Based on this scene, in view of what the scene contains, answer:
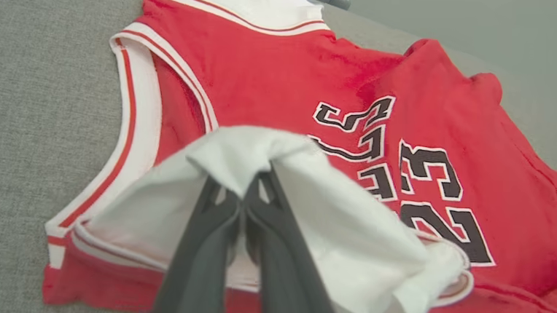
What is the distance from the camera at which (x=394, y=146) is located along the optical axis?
0.261 metres

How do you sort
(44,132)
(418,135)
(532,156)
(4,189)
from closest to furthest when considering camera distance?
(4,189)
(44,132)
(418,135)
(532,156)

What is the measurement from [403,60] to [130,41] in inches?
8.57

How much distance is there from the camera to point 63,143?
176 mm

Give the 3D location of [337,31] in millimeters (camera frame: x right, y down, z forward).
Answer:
(61, -131, 378)

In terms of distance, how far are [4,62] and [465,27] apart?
0.940 metres

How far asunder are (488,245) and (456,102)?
0.140m

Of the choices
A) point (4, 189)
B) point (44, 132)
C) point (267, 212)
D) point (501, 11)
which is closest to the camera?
point (267, 212)

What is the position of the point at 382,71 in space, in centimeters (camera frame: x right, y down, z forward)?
(8.9, -7.4, 31.8)

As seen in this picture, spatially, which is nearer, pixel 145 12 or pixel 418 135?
pixel 145 12

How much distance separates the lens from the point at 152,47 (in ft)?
0.711

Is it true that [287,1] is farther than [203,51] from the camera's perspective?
Yes

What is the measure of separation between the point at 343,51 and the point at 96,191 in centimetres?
23.1

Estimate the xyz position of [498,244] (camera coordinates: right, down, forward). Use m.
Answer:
(0.163, 0.065, 0.289)

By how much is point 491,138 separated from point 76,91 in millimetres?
352

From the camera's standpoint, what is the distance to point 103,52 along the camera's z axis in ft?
0.715

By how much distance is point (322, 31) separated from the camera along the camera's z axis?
31.6 centimetres

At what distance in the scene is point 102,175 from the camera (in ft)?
0.577

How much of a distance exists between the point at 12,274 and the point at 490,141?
14.81 inches

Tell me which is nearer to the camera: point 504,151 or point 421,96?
point 421,96

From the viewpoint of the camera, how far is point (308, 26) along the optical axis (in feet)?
1.036

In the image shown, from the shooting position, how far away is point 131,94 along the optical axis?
20.8 centimetres

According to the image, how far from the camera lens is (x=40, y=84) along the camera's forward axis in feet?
0.612
